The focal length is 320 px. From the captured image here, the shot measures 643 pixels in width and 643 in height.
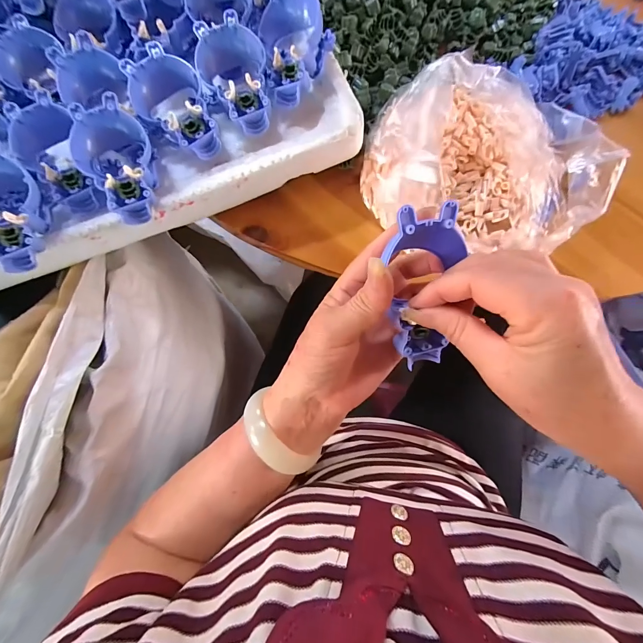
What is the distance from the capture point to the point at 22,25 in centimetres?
30.0

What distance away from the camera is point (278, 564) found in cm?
17.7

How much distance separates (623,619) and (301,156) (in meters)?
0.364

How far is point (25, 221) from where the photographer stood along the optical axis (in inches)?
9.90

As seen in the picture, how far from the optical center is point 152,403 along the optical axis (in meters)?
0.333

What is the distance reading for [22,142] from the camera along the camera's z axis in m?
0.280

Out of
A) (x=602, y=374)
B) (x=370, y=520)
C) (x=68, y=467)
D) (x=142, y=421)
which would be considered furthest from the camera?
(x=142, y=421)

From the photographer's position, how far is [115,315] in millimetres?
306

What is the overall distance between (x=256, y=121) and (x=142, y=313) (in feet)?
0.710

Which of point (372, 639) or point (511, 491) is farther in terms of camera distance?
point (511, 491)

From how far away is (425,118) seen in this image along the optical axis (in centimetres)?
29.9

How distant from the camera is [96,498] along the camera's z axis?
283 mm

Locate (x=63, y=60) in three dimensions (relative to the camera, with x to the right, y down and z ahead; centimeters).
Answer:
(-22.0, -22.3, 27.5)

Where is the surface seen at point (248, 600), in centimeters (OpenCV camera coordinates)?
(-3.9, 14.7, 17.0)

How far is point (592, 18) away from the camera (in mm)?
377

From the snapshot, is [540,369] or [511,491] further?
[511,491]

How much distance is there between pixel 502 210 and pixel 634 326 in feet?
2.399

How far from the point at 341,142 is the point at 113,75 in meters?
0.215

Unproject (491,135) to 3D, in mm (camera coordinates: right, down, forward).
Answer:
(173, -188, 326)

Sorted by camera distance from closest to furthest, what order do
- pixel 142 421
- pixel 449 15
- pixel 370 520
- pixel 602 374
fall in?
pixel 602 374
pixel 370 520
pixel 142 421
pixel 449 15

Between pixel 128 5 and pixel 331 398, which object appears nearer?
pixel 331 398

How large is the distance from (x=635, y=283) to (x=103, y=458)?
53.2 cm

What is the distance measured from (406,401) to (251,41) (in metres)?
0.505
